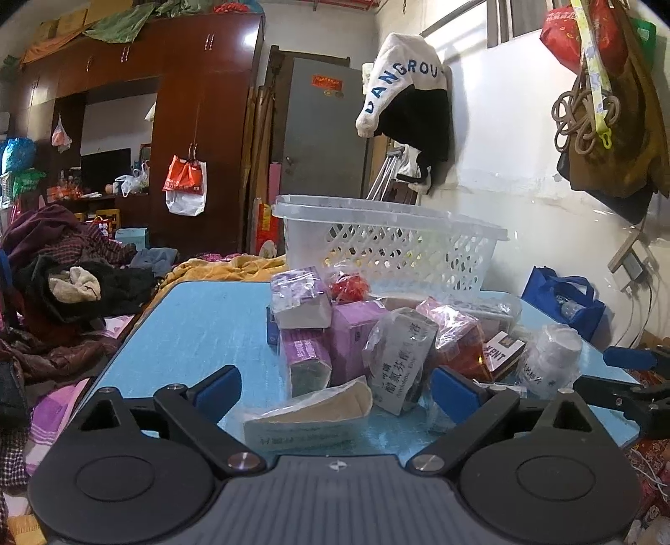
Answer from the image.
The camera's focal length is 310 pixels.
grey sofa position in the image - Not in the image.
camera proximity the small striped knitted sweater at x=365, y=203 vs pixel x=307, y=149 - Not in the image.
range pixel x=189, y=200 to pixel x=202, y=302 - 215.6 centimeters.
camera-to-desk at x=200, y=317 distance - 33.7 centimeters.
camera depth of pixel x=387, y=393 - 20.4 centimeters.
